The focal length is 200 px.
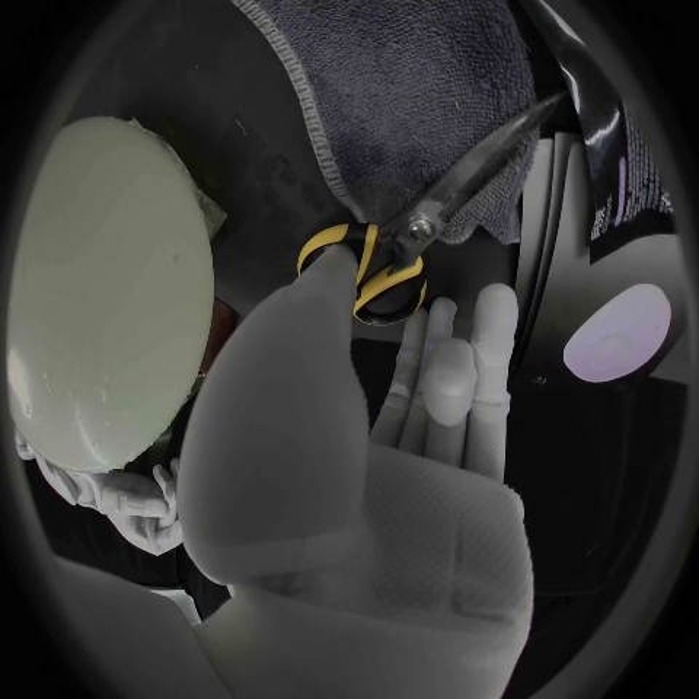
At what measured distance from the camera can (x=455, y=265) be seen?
10.0cm

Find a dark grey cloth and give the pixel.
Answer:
(393, 104)

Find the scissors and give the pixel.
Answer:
(382,262)

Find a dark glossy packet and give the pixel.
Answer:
[615, 160]

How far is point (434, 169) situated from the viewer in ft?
0.19

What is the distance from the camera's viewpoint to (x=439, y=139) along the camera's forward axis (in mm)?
48
